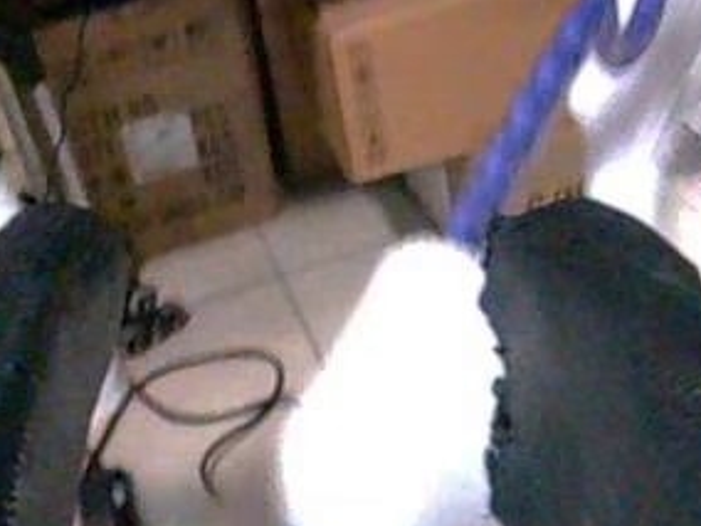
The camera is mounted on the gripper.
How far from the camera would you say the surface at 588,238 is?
About 0.091 m.
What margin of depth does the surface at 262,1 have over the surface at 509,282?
About 1.196 m.
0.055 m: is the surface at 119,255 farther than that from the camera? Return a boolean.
True
